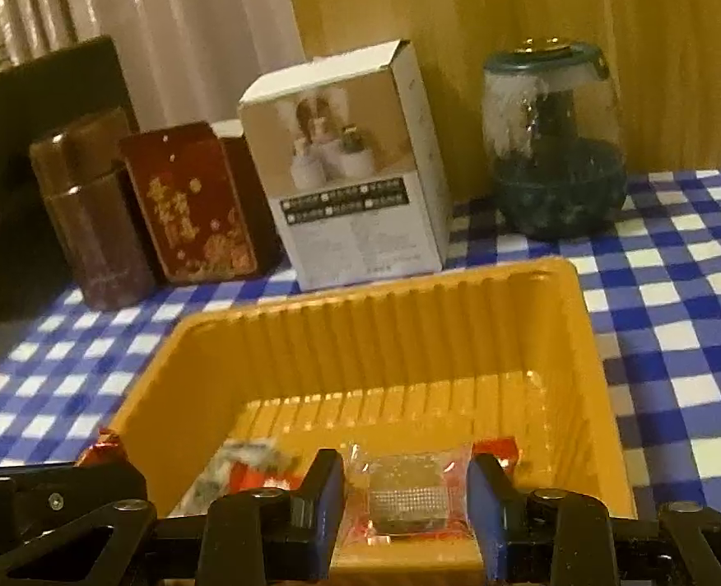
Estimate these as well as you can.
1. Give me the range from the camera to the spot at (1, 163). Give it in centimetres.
around 78.1cm
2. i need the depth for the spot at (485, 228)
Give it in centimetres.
around 57.8cm
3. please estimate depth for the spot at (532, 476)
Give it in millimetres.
around 307mm
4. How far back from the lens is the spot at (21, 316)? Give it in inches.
around 36.2in
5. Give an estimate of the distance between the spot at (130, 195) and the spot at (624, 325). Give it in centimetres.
around 48.0cm
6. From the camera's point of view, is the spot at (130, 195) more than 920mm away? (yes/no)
no
